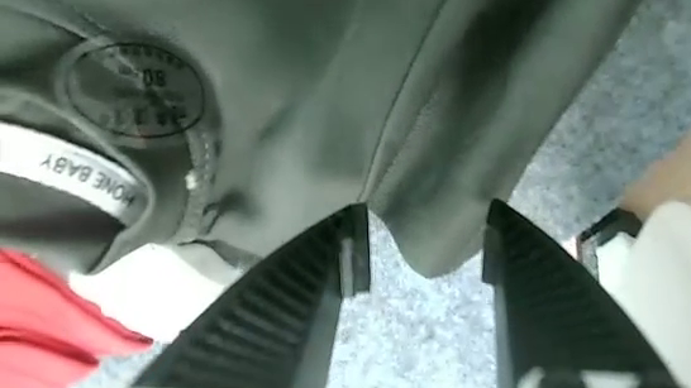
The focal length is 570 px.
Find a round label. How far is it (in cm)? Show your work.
Pixel: (133, 85)
Opposite edges: (109, 132), (164, 50)
Size in pixels = sqrt((164 - 109)**2 + (132 - 50)**2) = 99 px
Physical size ~ 2.3 cm
Depth = focal length * physical size / size in pixels = 570 * 2.3 / 99 = 13.2 cm
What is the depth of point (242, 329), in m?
0.09
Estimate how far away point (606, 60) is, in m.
0.15
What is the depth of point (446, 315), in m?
0.18
